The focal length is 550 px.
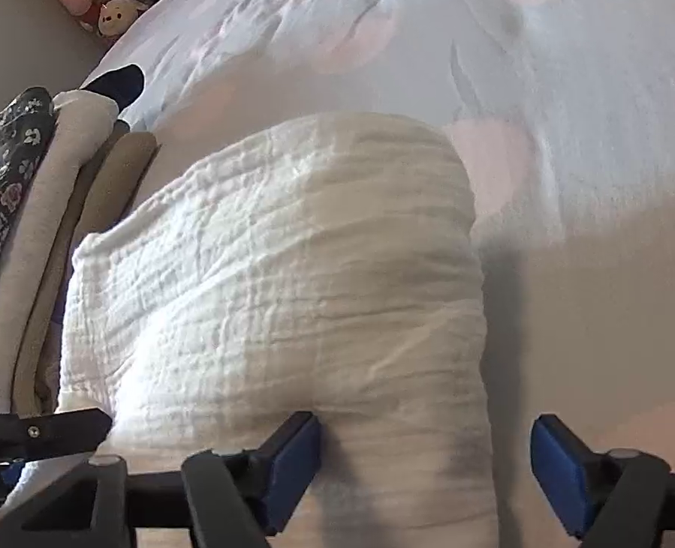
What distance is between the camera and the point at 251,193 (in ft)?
0.566

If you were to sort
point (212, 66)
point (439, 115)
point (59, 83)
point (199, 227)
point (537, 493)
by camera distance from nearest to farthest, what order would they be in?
1. point (537, 493)
2. point (199, 227)
3. point (439, 115)
4. point (212, 66)
5. point (59, 83)

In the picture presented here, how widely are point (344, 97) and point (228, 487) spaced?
0.310 m

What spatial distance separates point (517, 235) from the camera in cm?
21.8

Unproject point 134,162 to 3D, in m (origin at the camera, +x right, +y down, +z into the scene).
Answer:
(-0.178, -0.096, 0.458)

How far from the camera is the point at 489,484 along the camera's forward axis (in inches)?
5.38

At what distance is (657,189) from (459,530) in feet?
0.494

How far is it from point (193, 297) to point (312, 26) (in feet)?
1.200

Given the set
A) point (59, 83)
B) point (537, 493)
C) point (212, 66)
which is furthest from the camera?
point (59, 83)

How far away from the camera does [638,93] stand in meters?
0.222

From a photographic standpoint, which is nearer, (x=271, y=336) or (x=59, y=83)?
(x=271, y=336)

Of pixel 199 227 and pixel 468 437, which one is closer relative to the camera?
pixel 468 437

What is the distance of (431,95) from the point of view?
0.303 meters

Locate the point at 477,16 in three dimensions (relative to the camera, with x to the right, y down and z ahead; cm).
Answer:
(8.6, -16.9, 33.2)

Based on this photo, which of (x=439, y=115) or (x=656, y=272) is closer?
(x=656, y=272)

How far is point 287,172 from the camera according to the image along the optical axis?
0.167 m

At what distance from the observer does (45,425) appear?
0.219 m

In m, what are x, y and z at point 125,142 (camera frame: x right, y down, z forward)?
(-0.190, -0.115, 0.464)

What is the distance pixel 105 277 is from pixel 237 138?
21.0cm

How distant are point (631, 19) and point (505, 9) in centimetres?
9.0

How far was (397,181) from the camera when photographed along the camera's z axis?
15.5 centimetres

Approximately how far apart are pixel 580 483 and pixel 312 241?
0.093 m

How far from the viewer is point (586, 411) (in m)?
0.161
